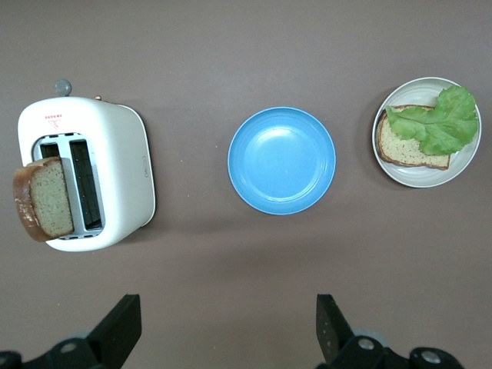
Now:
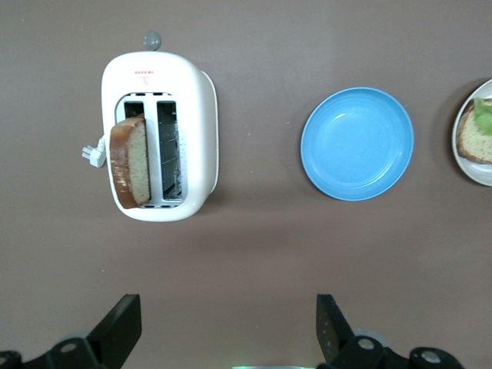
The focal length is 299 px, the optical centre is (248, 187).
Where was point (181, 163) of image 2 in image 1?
[98, 194]
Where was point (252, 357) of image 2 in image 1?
out of view
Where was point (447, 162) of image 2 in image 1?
[374, 169]
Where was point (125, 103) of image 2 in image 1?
[41, 145]
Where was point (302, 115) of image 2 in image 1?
[229, 138]
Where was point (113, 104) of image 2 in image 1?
[29, 148]
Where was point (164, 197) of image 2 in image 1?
[90, 227]
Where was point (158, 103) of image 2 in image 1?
[71, 142]
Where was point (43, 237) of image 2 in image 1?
out of view
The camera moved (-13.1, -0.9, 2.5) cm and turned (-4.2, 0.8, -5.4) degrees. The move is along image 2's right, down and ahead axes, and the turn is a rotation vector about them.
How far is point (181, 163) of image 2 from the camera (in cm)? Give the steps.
Same point in image 1: (98, 194)
Lens distortion: small
With the camera's turn undone = (98, 194) rotated by (4.2, -0.8, 5.4) degrees = (93, 158)
Shift in x = 93 - 181 = -88 px
Pixels from centre = 93 - 248 = -155 px
Depth = (focal length * move right - pixels from centre * move ahead) / shift = (299 * (-13.1) - (-155) * 2.5) / (-88) = (-3916.9 - (-387.5)) / (-88) = -3529.4 / (-88) = 40.1 cm
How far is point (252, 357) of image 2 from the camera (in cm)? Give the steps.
Same point in image 1: out of view, so can't triangulate
Depth by eye ~ 64.4 cm
